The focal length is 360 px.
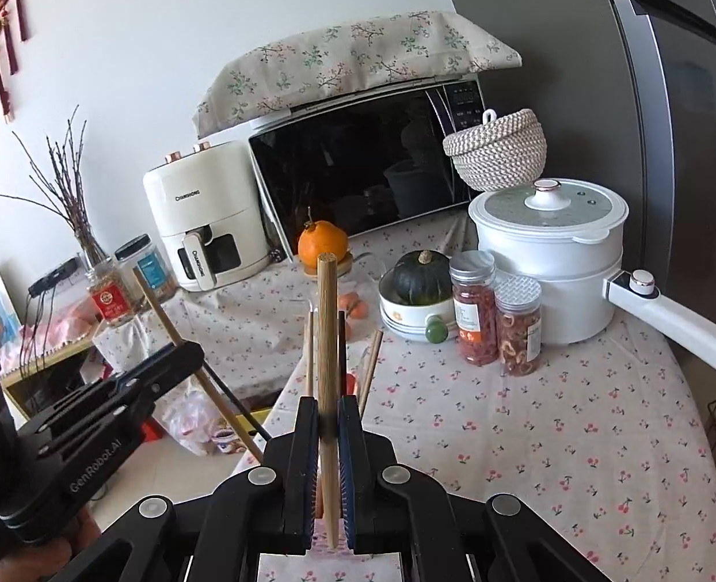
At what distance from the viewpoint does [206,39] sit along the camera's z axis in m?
0.692

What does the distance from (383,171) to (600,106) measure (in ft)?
1.469

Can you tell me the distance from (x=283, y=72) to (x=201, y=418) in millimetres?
697

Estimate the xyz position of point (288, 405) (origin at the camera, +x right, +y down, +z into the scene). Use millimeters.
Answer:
(-100, 166, 488)

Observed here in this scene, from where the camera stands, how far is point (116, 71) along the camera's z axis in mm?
657

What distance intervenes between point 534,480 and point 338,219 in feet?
1.743

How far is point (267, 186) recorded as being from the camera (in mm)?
595

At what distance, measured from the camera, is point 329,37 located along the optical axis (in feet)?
1.589

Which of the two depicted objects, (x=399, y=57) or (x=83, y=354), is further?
(x=83, y=354)

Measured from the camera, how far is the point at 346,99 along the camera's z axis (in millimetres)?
559

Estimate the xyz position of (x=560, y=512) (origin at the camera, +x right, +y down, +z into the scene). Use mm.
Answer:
(202, 206, 252)

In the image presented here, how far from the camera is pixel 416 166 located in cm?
63.9

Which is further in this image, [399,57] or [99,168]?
[99,168]

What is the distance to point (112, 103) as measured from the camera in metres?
0.692

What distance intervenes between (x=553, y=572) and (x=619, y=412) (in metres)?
0.392

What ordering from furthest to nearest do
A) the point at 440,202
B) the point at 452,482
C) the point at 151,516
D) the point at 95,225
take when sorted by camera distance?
the point at 95,225 → the point at 440,202 → the point at 452,482 → the point at 151,516

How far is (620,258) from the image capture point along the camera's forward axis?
1.243 ft

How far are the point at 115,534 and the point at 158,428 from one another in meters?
1.093

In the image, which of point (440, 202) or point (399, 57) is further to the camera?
point (440, 202)

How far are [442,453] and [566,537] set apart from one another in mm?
173

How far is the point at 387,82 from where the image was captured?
21.24 inches

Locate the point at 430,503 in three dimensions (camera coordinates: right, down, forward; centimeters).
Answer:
(1.7, 4.6, 6.7)

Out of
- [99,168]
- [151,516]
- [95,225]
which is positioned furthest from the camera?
[95,225]
